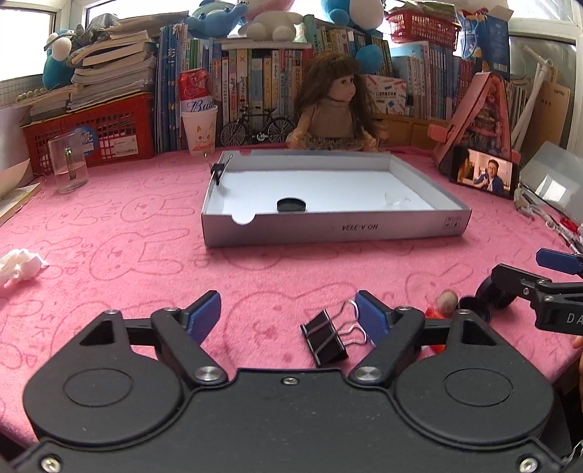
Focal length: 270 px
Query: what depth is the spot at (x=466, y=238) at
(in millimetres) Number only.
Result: 292
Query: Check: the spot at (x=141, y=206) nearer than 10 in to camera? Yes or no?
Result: no
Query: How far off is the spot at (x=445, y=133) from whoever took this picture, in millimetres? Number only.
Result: 502
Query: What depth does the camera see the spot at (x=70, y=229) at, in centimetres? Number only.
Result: 27.0
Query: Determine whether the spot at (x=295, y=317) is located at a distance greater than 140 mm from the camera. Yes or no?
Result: yes
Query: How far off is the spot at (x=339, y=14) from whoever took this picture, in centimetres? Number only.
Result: 50.8
